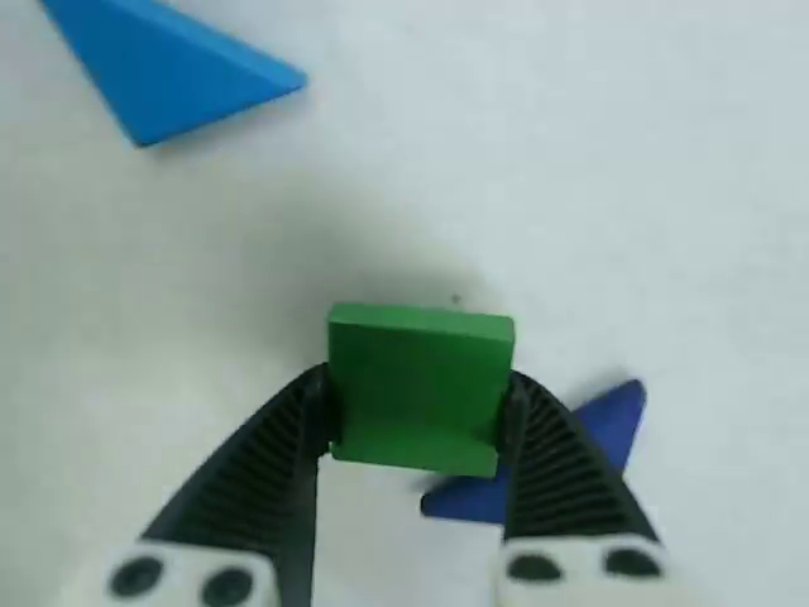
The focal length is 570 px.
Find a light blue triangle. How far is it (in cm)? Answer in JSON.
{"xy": [166, 65], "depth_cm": 9.7}
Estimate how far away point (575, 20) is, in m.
0.094
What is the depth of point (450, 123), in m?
0.104
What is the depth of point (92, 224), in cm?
12.3
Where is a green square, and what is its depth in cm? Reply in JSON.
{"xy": [420, 367], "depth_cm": 11.2}
